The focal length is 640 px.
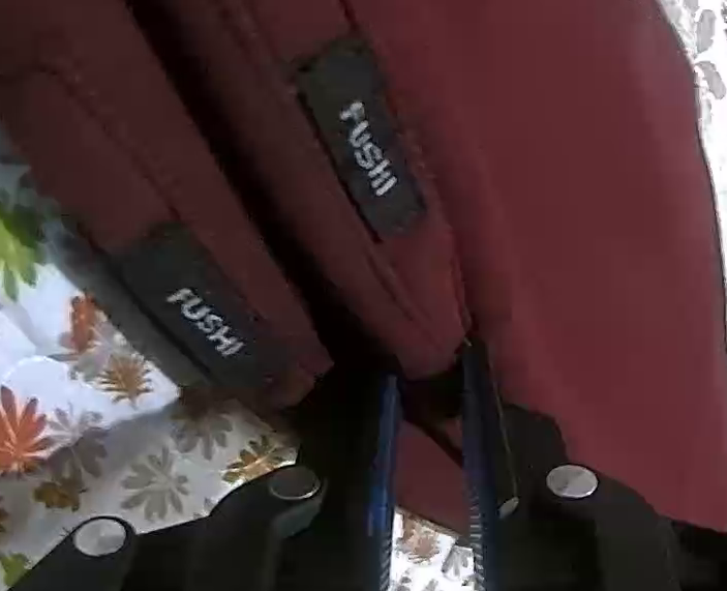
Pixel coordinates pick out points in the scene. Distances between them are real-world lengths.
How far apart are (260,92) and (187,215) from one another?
0.059ft

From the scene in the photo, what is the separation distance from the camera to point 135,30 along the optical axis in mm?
66

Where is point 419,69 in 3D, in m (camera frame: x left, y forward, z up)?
(-0.009, 0.101, 0.037)

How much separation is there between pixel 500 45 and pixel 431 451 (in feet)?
0.30

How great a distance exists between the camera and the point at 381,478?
84 millimetres

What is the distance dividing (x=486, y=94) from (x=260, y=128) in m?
0.07

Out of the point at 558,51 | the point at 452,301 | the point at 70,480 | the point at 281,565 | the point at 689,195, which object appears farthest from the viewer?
the point at 689,195

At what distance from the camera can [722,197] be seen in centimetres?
40.5

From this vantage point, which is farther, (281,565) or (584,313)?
(584,313)

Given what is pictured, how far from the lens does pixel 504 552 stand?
0.238 ft

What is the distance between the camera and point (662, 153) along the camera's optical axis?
0.728ft

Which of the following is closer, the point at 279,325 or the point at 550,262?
the point at 279,325

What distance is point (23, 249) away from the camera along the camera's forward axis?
83 mm

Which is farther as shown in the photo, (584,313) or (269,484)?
(584,313)

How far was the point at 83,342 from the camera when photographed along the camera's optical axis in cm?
9.2

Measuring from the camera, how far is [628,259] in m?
0.21

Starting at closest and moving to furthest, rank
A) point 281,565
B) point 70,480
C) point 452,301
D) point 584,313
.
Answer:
1. point 281,565
2. point 70,480
3. point 452,301
4. point 584,313

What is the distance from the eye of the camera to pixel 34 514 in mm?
88

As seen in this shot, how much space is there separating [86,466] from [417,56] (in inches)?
3.44

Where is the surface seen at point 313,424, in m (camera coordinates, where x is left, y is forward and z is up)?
(0.008, 0.095, -0.020)

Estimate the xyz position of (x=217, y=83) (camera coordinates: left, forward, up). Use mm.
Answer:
(18, 73, 25)

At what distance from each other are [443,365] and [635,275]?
12.9cm

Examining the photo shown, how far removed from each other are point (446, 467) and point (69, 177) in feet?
0.34
